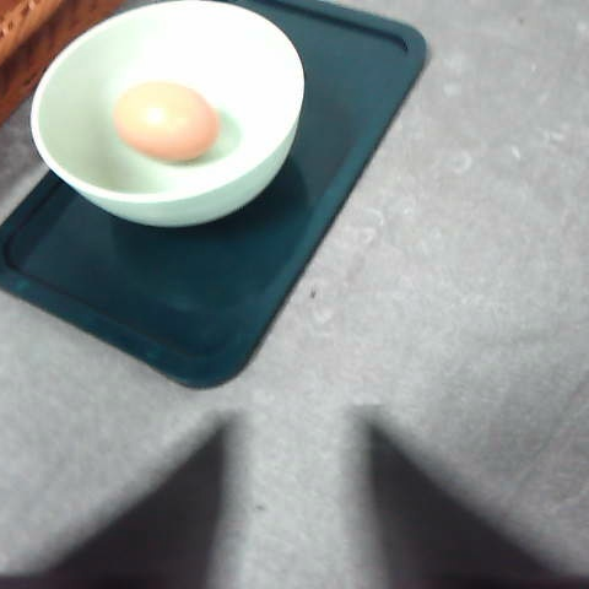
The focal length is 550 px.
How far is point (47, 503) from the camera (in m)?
0.248
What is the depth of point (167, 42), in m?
0.306
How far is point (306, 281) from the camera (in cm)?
29.1
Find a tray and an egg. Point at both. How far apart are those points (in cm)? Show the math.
Tray: pixel (188, 300), depth ≈ 28.6 cm
Egg: pixel (163, 119), depth ≈ 28.5 cm
Gap across the image ≈ 9.3 cm
Depth gap = 28.6 − 28.5 = 0.1 cm
Total distance = √(gap across the image² + depth gap²) = √(9.3² + 0.1²) = 9.3 cm
